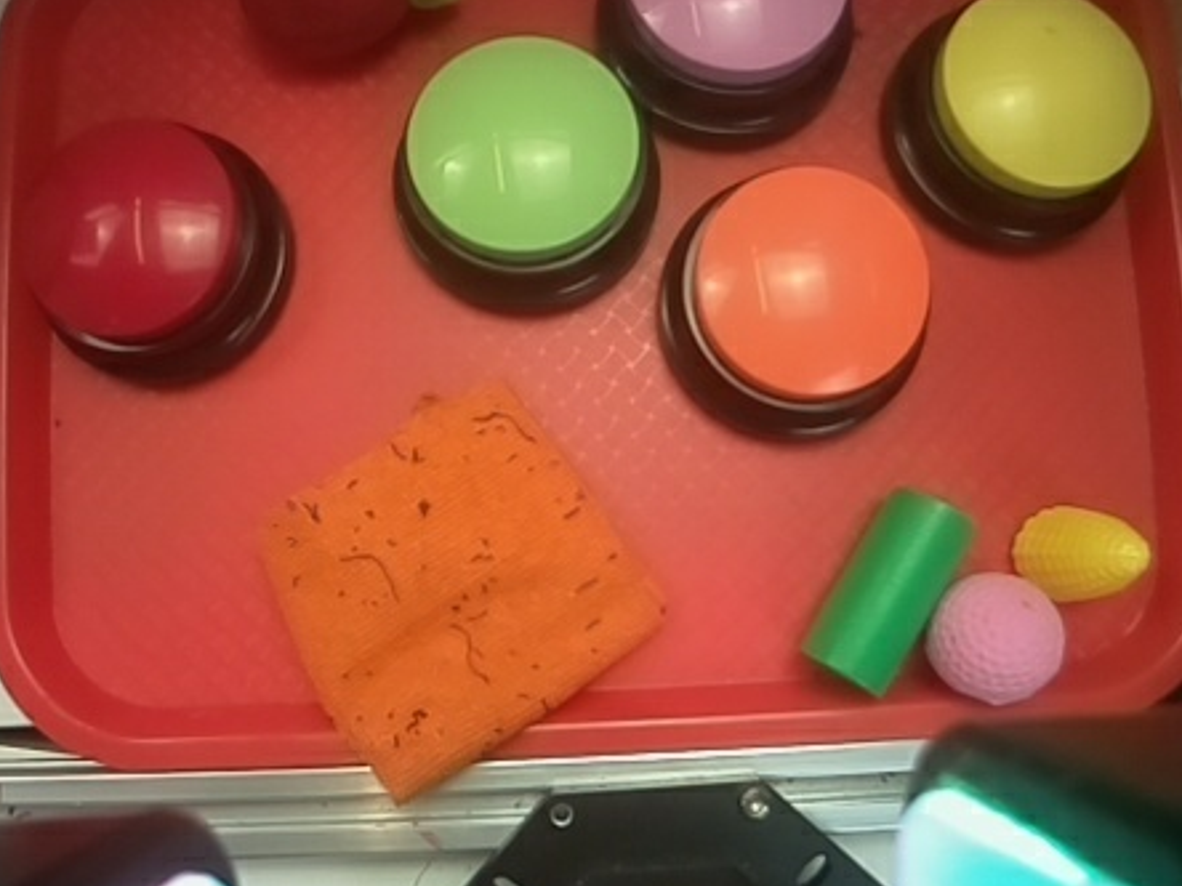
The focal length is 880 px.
1. Between the matching green button and the pink ball, which one is actually smaller?
the pink ball
2. Quick one: in the image, is the green cylinder right of the yellow corn toy or left of it?
left
3. Horizontal direction for moving the green cylinder to the matching green button? (left/right)
left
4. Is the gripper opening of 6 cm wide enough to fit around the green cylinder? Write 1 for yes and 0 for no.
1
5. Moving the matching green button horizontally to reach the pink ball: right or left?
right
